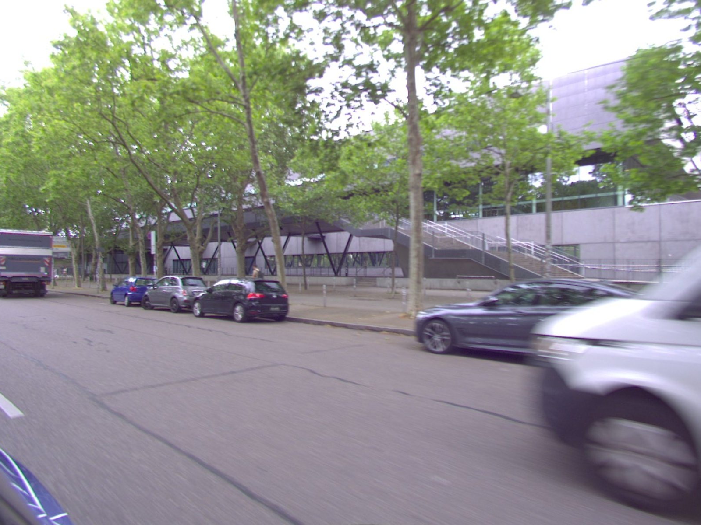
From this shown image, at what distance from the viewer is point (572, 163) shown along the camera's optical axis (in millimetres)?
19726

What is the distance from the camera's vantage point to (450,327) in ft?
27.1

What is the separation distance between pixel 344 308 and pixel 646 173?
11850mm

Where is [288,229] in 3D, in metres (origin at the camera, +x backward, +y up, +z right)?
(-44.46, 3.25, -6.24)

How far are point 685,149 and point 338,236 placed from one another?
135 ft

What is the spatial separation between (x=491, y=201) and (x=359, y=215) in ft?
30.8

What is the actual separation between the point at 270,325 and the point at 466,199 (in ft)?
38.0

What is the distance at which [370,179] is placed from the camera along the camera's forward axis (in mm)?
25169

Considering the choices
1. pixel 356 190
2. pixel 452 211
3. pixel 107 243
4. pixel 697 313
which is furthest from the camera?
pixel 107 243

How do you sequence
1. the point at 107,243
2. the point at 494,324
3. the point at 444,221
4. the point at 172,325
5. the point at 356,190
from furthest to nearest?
1. the point at 107,243
2. the point at 444,221
3. the point at 356,190
4. the point at 172,325
5. the point at 494,324

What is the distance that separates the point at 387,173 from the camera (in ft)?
66.9

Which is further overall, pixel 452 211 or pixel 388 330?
pixel 452 211

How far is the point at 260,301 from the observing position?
45.5ft

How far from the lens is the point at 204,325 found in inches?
505

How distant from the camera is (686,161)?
16.1 m

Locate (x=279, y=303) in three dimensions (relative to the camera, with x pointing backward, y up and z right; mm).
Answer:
(-14226, -1300, -2279)

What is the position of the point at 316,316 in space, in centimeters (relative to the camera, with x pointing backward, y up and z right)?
(-1505, -182, -113)

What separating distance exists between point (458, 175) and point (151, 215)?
37.5m

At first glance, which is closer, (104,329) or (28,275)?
(104,329)

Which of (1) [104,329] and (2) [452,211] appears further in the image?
(2) [452,211]

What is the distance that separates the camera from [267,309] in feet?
44.8

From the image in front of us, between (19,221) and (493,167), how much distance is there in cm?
4499

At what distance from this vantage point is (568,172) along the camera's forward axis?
20.7 m
